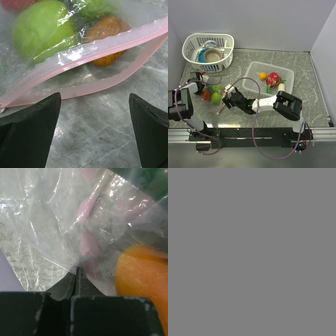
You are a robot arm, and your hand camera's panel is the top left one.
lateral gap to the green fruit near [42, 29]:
0.05 m to the left
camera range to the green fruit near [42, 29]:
0.15 m
